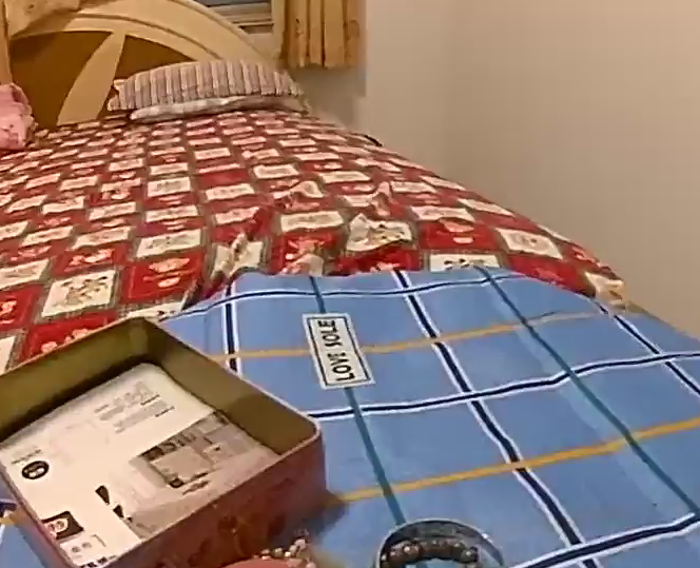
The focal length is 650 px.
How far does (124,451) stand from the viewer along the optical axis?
37.6 cm

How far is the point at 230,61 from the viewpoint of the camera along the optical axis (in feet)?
7.056

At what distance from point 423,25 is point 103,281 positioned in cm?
224.9

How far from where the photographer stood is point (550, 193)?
81.00 inches

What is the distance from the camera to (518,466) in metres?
0.353

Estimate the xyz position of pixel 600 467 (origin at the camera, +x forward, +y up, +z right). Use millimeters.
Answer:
(345, -105, 145)

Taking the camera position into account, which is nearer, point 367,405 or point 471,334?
point 367,405

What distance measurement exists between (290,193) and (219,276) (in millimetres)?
300

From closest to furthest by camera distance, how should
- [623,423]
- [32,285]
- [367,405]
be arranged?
[623,423] < [367,405] < [32,285]

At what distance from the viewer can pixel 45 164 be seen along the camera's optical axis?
1.483 m

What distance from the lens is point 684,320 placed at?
152.8 cm

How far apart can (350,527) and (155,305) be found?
1.187ft

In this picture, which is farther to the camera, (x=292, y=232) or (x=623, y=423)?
(x=292, y=232)

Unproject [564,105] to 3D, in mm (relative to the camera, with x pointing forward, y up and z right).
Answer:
(1928, 588, 652)

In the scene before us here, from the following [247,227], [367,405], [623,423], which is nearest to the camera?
[623,423]

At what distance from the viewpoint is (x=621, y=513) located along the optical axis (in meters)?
0.306

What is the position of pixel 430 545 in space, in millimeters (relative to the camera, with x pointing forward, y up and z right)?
(294, -127, 37)

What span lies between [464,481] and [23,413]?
0.971 feet

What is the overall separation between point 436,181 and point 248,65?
1279mm

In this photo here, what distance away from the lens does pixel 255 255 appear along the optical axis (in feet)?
2.229

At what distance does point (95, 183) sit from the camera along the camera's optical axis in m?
1.194

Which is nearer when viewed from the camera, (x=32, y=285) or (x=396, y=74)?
(x=32, y=285)

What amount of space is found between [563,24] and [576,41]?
9.4cm
